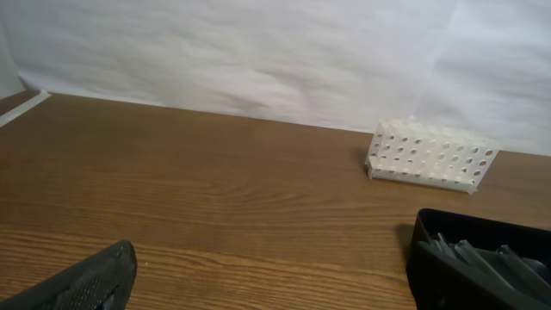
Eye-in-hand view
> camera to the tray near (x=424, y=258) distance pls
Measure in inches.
Looks like 3.3 in.
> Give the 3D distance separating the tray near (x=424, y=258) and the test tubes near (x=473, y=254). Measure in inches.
~12.9 in
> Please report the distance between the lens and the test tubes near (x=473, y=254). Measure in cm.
Maybe 33.1 cm.
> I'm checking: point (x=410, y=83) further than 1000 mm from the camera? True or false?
False
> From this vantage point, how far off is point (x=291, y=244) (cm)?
Its depth is about 33.4 cm.
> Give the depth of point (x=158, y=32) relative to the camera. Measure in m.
Approximately 0.573 m.
